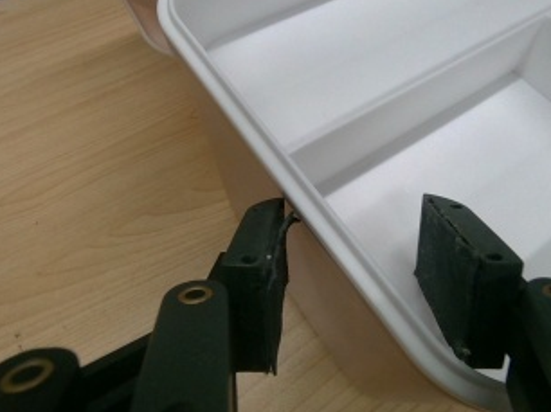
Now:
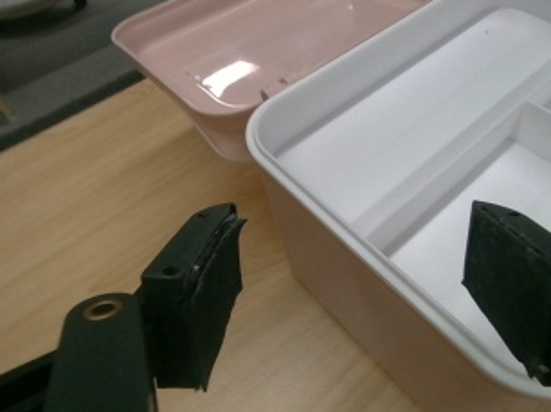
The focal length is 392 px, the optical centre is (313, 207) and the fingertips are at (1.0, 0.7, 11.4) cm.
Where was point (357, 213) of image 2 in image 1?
[294, 137]
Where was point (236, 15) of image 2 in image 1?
out of view
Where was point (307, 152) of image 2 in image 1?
[248, 51]
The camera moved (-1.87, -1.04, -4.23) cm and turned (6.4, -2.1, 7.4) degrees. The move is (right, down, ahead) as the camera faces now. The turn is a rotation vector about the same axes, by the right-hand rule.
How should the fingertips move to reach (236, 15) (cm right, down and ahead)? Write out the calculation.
Match in image 1: out of view, so can't triangulate
Estimated depth: about 30.2 cm
Right of the camera = (x - centre x) * depth / focal length = (236 - 313) * 30.2 / 392 = -5.9 cm
Down from the camera = (y - centre y) * depth / focal length = (15 - 207) * 30.2 / 392 = -14.8 cm
From the fingertips = (right, down, depth) - fingertips = (-5.9, -14.8, 30.2) - (1.0, 0.7, 11.4) = (-6.9, -15.5, 18.8) cm
If I closed now, would that point be between the fingertips? no
